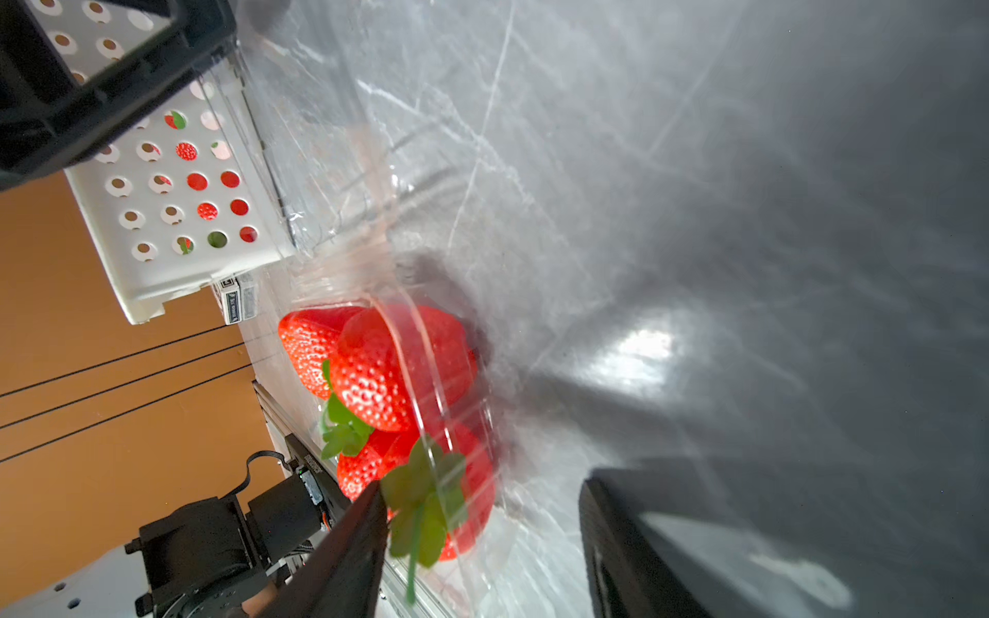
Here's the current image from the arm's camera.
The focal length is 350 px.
[request] In the wrist camera, up or down from the end effector centerline, how far is the strawberry at 310,329?
A) 0.8 inches down B) 0.8 inches up
[reply] B
[request] Approach-axis distance from fingertips to the white basket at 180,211, please.
A) 4.6 inches B) 2.2 inches C) 9.6 inches D) 1.0 inches
[reply] A
[request] My fingers vs the strawberry at 310,329: how far apart, left to right?
A) 2.6 inches to the right B) 2.6 inches to the left
[reply] B
[request] For the tool to point directly at the white basket, does it move up or down in the camera picture?
A) up B) down
[reply] A
[request] Does the end effector have to travel left to line up with the white basket?
A) Yes B) No
[reply] A
[request] In the direction the gripper is pointing, how far off is the strawberry at 310,329?
A) 8.2 inches B) 0.9 inches C) 1.9 inches D) 4.0 inches
[reply] C
